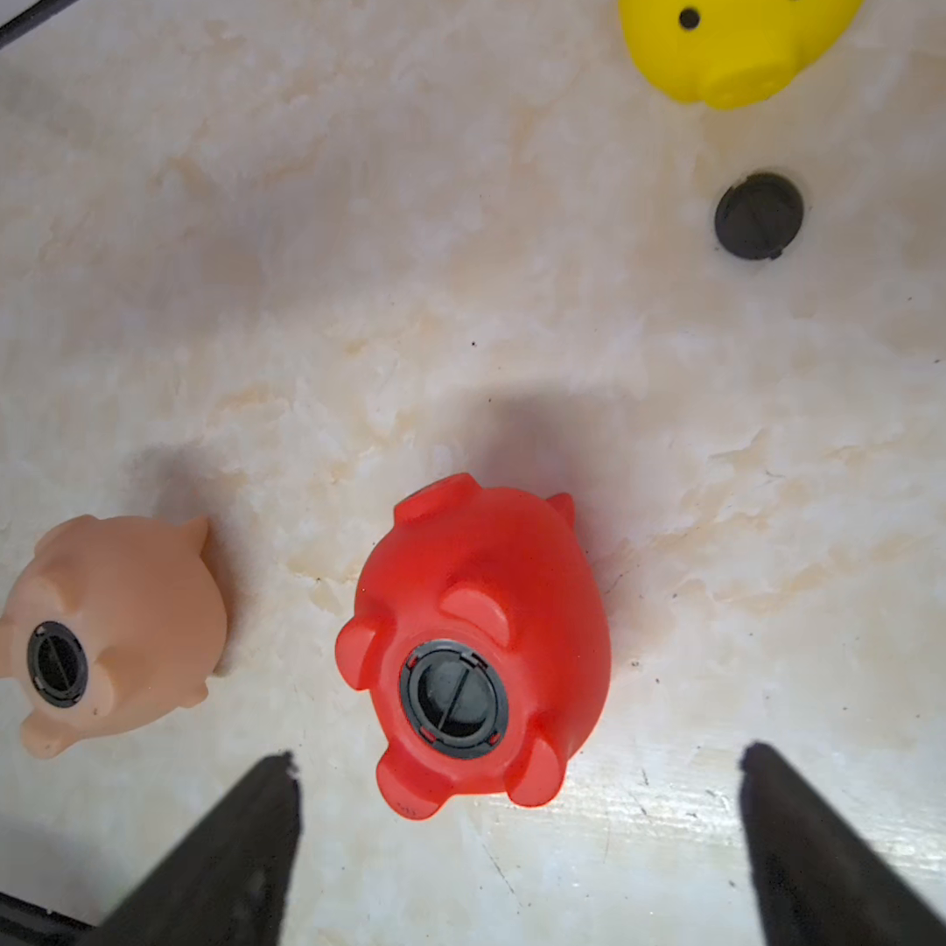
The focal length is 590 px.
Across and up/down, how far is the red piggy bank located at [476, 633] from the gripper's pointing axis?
left by 0.015 m and down by 0.057 m
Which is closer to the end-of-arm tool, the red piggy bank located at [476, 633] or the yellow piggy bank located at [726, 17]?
the red piggy bank
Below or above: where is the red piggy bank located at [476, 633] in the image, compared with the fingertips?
above
